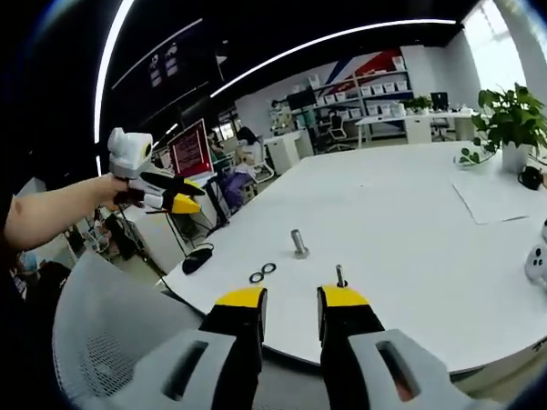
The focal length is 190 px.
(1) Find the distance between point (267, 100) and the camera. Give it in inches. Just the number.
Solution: 210.2
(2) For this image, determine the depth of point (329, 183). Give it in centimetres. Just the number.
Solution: 76.1
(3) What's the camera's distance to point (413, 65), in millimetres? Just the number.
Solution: 2838
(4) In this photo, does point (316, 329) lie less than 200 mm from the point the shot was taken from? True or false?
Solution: false
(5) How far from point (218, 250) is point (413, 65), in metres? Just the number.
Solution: 5.623
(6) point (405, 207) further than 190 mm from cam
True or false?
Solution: true
